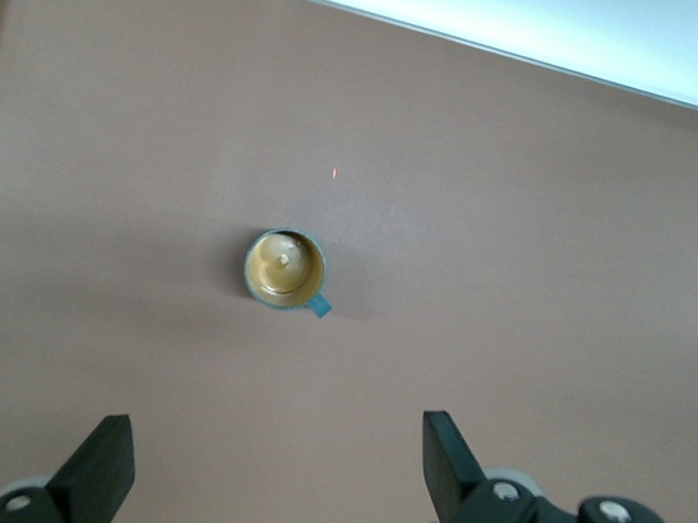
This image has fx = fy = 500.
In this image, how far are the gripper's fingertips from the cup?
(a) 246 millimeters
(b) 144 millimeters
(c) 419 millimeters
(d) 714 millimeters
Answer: c
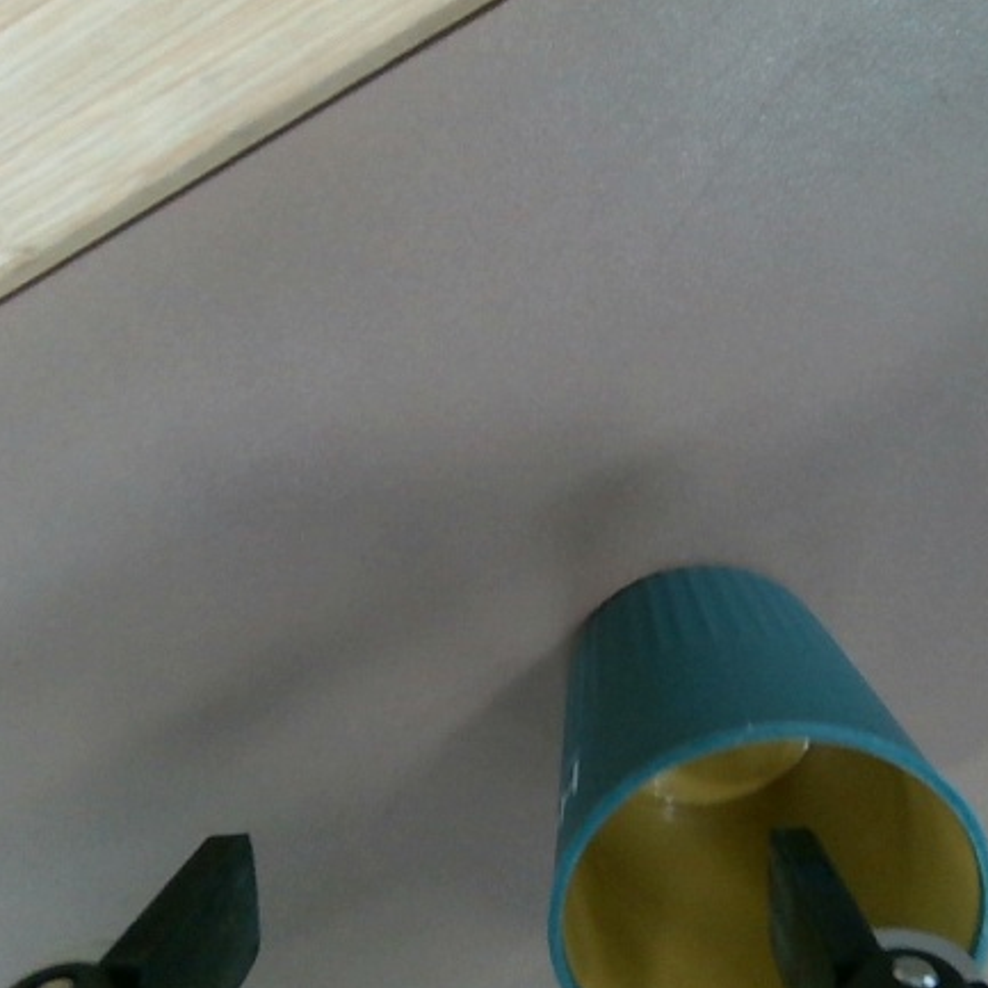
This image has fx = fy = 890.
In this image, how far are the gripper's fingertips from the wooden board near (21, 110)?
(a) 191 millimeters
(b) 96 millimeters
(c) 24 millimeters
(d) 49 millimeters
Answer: a
